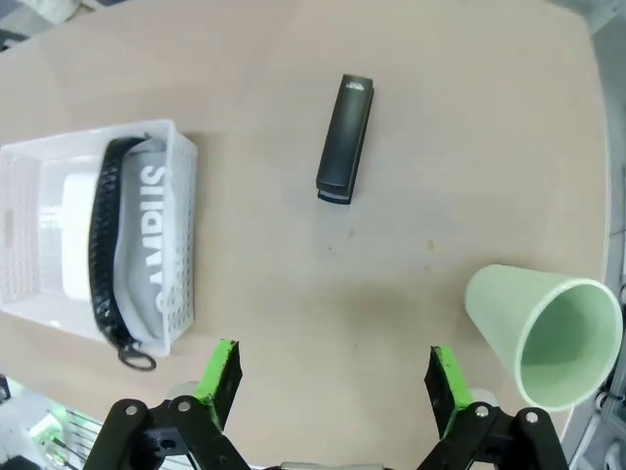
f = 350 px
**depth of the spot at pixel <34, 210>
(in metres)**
0.382 m.

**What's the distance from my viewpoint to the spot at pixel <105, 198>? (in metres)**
0.263 m.

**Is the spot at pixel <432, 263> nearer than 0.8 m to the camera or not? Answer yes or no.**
Yes.

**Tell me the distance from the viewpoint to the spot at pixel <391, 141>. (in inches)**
13.0 in.

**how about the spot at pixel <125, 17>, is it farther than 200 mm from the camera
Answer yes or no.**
Yes.

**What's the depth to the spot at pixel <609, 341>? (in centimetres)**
17.1 cm.

